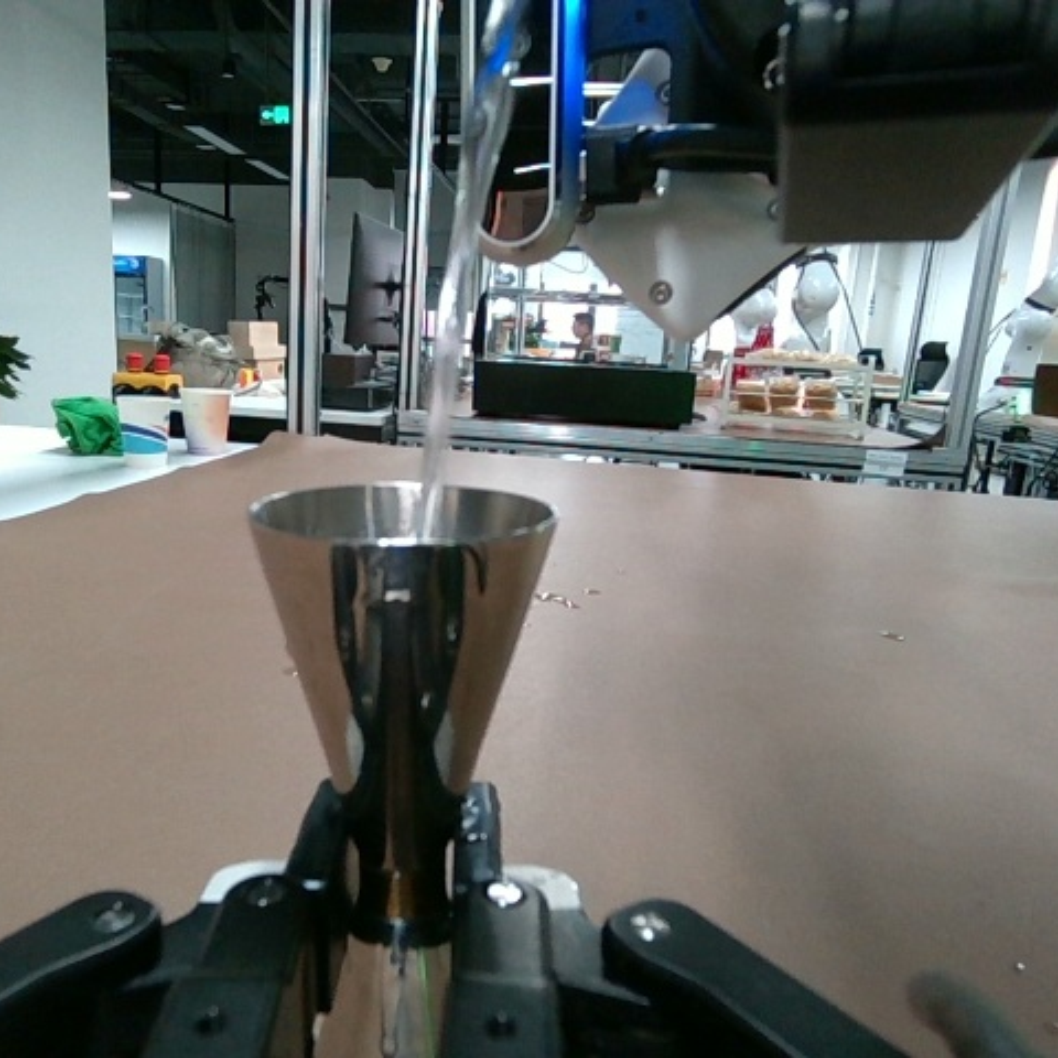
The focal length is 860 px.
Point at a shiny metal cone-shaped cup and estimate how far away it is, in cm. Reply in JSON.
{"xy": [400, 618], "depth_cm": 11.3}
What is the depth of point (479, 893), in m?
0.119
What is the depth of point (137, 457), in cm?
106.8
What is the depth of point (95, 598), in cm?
52.4
